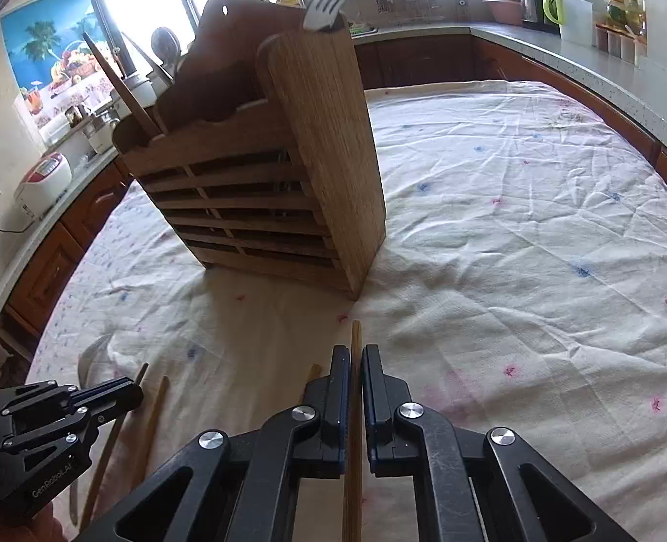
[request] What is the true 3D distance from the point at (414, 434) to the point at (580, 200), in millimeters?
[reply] ~214 mm.
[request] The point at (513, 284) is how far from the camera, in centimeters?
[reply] ~14.4 cm.
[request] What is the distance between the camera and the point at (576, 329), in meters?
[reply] ~0.114 m.
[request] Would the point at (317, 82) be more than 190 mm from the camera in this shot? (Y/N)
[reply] N.
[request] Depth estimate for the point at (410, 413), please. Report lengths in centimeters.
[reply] ~7.2 cm.
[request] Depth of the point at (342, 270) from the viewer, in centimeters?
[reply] ~15.3 cm.
